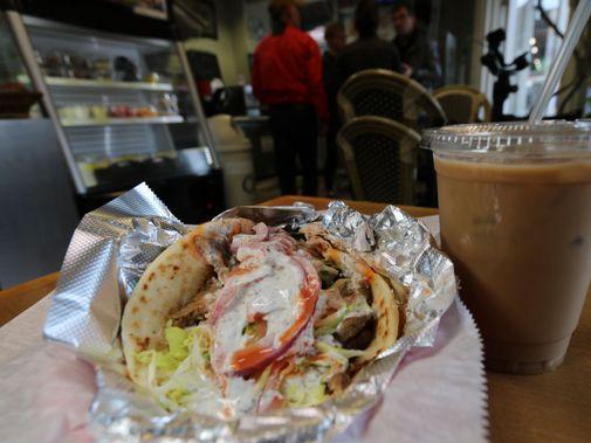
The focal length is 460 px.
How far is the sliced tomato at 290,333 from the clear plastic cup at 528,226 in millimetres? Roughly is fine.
122
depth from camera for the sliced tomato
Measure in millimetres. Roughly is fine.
217
